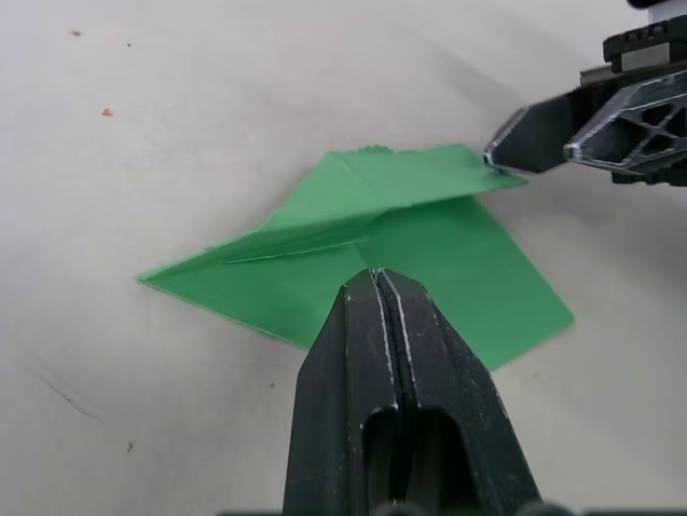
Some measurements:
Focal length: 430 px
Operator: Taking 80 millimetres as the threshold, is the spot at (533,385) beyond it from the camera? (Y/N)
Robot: Y
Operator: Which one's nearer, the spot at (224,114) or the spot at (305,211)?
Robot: The spot at (305,211)
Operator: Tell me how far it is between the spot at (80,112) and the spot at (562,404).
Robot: ~210 millimetres
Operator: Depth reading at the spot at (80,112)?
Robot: ~162 millimetres
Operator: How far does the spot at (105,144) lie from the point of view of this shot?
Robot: ~157 millimetres
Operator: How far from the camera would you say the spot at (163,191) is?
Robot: ~151 millimetres
